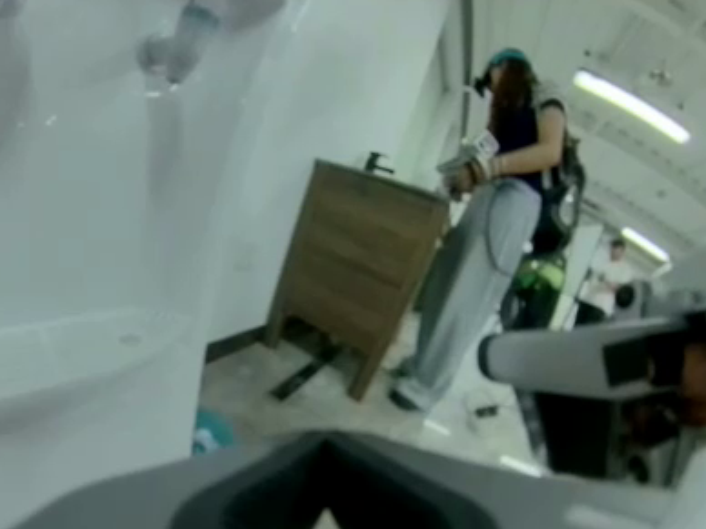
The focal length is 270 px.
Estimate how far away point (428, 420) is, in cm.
99.0
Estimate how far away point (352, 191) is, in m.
0.85
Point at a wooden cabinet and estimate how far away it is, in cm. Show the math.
Pixel: (357, 260)
Edges: (285, 258), (409, 300)
Span in pixels = √((409 - 285)² + (300 - 258)²) = 131 px
Real span ≈ 45.1 cm
Distance from the camera = focal length · real span / span in pixels = 270 · 45.1 / 131 = 93.0 cm
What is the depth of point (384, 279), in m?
0.85
